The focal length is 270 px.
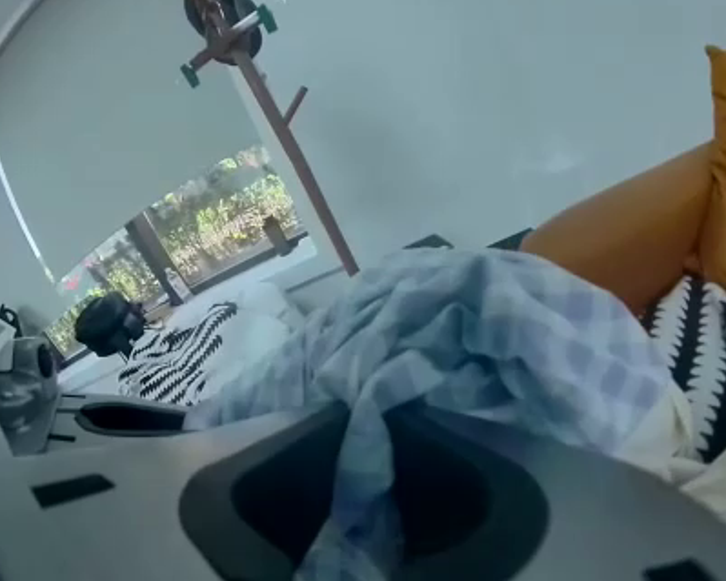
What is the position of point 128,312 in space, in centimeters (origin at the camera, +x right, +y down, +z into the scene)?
(-128.6, 13.8, 124.3)

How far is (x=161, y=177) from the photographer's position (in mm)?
1034

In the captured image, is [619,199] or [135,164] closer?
[619,199]

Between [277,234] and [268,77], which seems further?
[277,234]

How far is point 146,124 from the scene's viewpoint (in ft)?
2.998

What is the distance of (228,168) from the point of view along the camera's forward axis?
1178 mm

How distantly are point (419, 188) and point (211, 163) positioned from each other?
88.8cm

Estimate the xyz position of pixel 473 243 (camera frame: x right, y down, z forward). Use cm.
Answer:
(47.6, -20.0, 111.2)

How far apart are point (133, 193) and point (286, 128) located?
109.0cm

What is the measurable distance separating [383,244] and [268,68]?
0.828 meters

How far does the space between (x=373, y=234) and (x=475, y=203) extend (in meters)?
0.438

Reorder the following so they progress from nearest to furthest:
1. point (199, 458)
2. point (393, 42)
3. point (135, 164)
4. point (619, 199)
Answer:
point (199, 458), point (619, 199), point (393, 42), point (135, 164)

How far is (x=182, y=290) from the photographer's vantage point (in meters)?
1.341

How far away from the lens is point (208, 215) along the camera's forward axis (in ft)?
4.261

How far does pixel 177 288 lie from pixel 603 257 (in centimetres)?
166.8

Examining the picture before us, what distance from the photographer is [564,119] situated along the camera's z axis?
0.702 metres

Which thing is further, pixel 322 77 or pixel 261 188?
pixel 261 188

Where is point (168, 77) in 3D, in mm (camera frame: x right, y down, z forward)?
(-839, -891, 828)

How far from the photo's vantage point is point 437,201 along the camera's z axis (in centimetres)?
103.2

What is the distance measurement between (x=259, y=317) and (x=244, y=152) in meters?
0.786

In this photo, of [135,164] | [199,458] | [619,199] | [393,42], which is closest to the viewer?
[199,458]

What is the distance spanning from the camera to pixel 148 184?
3.422ft

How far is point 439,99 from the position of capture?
2.813 feet
